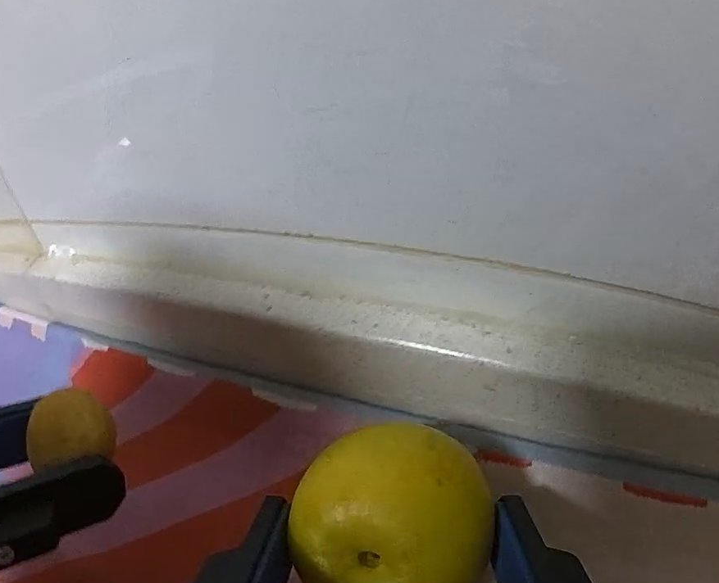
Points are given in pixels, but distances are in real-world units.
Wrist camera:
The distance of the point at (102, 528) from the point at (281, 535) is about 0.09 m.
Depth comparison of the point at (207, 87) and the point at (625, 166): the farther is the point at (207, 87).
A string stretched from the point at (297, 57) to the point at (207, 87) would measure 0.03 m.
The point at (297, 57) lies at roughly 0.10 m from the camera.
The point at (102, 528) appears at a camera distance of 0.14 m.
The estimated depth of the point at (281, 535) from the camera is 0.10 m.
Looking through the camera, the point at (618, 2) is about 0.07 m away.
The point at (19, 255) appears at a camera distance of 0.21 m.
